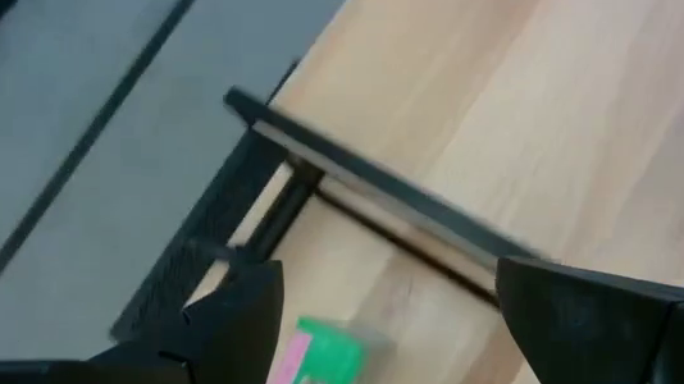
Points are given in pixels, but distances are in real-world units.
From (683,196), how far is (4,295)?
196.2cm

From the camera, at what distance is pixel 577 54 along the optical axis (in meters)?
0.249

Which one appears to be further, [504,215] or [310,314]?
[310,314]

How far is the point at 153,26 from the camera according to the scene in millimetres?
1819

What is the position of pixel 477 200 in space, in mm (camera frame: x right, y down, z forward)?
(77, 5, 235)

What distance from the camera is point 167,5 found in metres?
1.843

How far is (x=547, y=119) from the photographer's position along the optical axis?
0.795 feet

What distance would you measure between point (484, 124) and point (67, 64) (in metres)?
2.152

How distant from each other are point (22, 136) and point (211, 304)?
7.153 feet

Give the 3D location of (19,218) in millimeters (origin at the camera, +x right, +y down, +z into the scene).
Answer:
(-1261, 103, 1624)

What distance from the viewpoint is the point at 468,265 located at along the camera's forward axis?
1.202 ft

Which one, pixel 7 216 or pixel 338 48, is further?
pixel 7 216

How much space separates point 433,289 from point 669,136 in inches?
9.81

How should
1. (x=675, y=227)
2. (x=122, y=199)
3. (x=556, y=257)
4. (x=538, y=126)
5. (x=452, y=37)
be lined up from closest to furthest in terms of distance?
1. (x=556, y=257)
2. (x=538, y=126)
3. (x=452, y=37)
4. (x=675, y=227)
5. (x=122, y=199)

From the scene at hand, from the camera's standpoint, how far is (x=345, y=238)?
403mm

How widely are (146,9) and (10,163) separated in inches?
34.28

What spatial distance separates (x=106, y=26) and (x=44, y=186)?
776mm

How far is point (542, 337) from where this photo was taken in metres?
0.083

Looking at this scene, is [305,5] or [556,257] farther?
[305,5]

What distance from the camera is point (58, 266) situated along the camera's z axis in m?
1.479

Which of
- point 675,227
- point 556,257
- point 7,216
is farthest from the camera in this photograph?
point 7,216

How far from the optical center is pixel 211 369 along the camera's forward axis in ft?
0.212

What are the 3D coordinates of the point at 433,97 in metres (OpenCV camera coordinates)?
(0.059, -0.060, 0.267)
